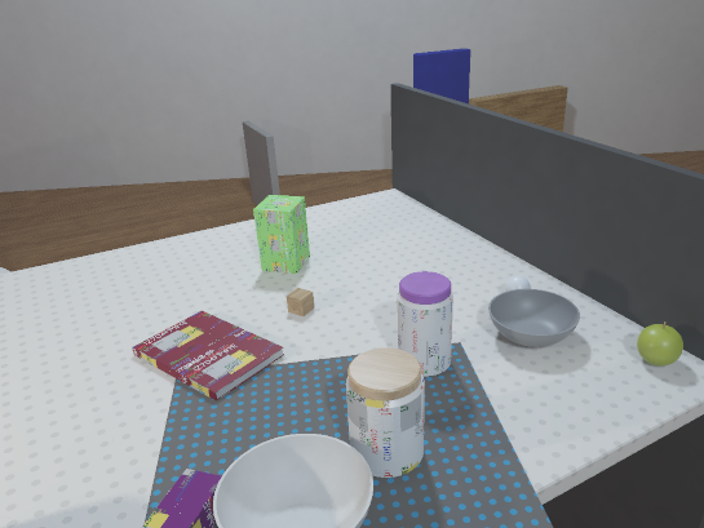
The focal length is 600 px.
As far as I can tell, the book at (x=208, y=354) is 89 centimeters from the camera.
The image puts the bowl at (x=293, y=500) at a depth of 65 centimeters.
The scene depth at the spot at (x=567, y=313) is 91 centimeters.
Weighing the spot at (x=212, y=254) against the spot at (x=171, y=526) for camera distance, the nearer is the spot at (x=171, y=526).
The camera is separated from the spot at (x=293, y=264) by 113 centimeters.
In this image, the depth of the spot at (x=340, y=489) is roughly 64 centimeters.
